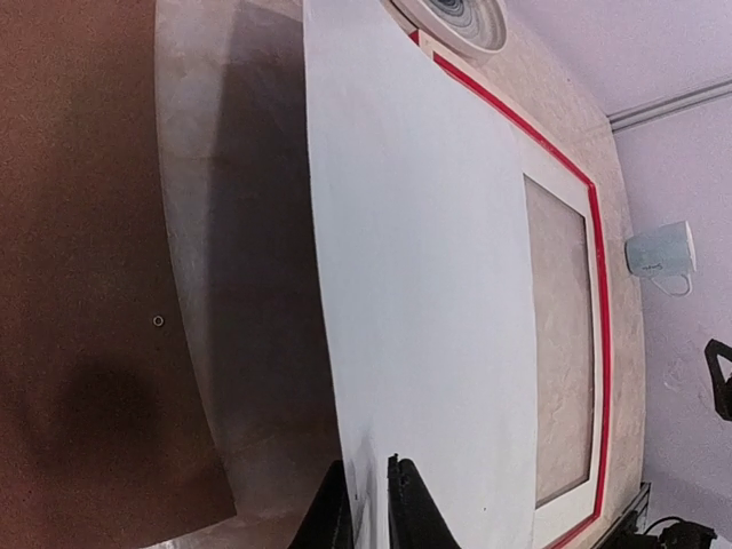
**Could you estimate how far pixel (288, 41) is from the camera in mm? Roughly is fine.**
approx. 216 mm

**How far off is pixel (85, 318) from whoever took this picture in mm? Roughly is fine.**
approx. 130 mm

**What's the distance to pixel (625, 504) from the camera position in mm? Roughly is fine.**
approx. 470 mm

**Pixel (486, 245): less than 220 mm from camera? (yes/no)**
no

